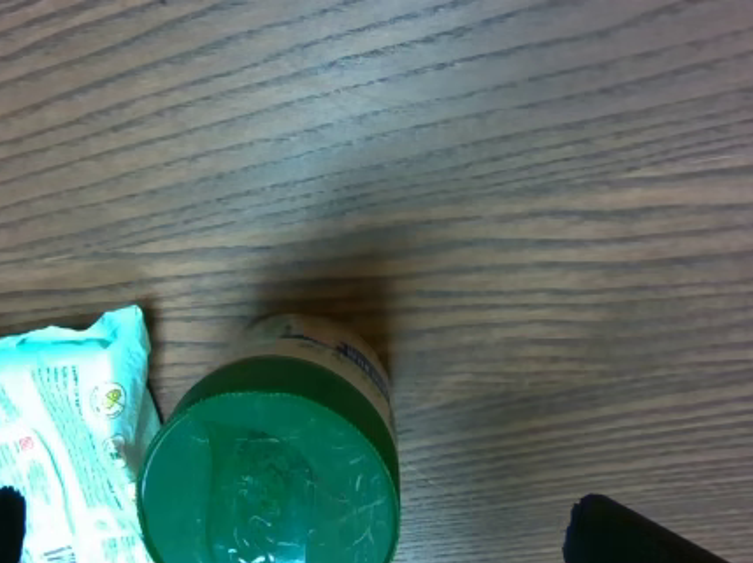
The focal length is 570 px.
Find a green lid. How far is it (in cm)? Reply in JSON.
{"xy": [271, 509], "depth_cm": 13.3}
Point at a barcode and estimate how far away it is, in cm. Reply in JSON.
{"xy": [60, 558], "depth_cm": 22.6}
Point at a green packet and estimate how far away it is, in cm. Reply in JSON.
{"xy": [51, 383], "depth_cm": 19.8}
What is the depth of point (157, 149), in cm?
20.5
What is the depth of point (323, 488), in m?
0.13
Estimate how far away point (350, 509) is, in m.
0.13
